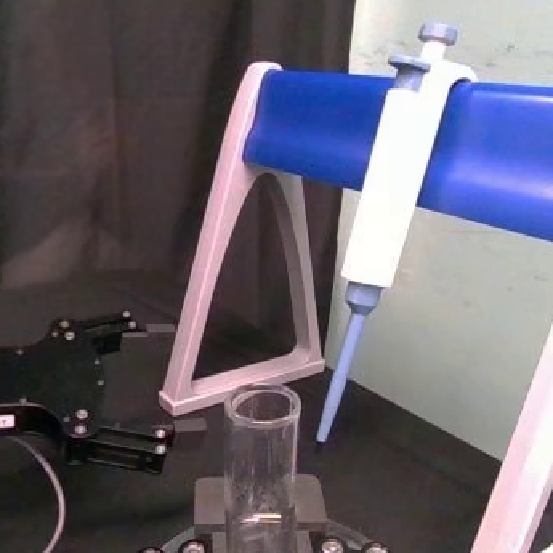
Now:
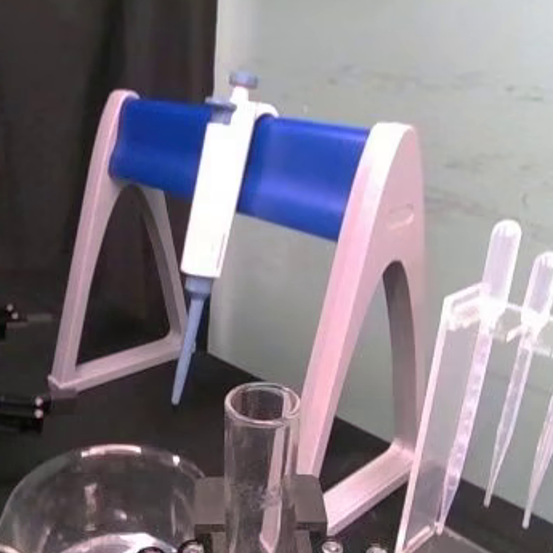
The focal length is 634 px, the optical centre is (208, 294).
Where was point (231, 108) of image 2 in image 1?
[423, 68]
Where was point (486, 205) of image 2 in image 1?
out of view
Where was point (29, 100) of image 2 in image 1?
[146, 85]
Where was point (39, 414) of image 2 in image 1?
[161, 449]
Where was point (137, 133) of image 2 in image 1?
[280, 110]
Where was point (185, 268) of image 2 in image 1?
[347, 274]
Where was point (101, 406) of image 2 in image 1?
[220, 431]
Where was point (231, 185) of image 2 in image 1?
[416, 169]
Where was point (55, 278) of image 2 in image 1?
[164, 279]
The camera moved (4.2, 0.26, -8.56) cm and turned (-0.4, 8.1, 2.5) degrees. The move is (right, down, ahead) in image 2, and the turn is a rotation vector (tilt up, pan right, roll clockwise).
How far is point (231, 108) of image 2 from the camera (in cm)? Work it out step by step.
Match in image 1: (423, 68)
Lens distortion: small
Corrected for the turn = (423, 68) rotated by (0.4, -8.1, -2.5) degrees = (318, 64)
Disparity in x = 318 − 231 = 87 px
Pixels from centre = 318 − 208 = 110 px
Depth = (focal length × move right − pixels from centre × move ahead) ÷ disparity = (634 × 4.2 − 110 × (-8.56)) ÷ 87 = (2662.8 − (-941.6)) ÷ 87 = 3604.4 ÷ 87 = 41.4 cm
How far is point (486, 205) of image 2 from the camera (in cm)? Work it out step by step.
Match in image 1: out of view, so can't triangulate
Depth by eye ≈ 72.8 cm
